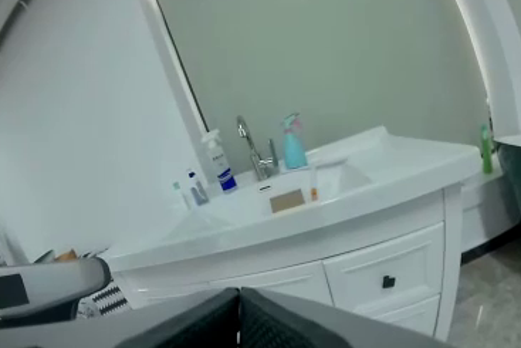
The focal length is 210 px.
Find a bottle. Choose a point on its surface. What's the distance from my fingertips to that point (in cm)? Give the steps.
Where the fingertips would meet: pixel (223, 282), depth ≈ 10.7 cm
Bottle: pixel (213, 147), depth ≈ 82.6 cm
Ahead = object depth - fingertip depth = 82.6 - 10.7 = 71.9 cm
Right of the fingertips ≈ -8.2 cm
Down from the fingertips ≈ -18.9 cm
Straight-line distance = √(ahead² + right² + down²) = √(71.9² + (-8.2)² + (-18.9)²) = 74.8 cm
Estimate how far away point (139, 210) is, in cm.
111.1
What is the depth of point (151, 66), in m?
0.897
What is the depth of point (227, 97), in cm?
104.8
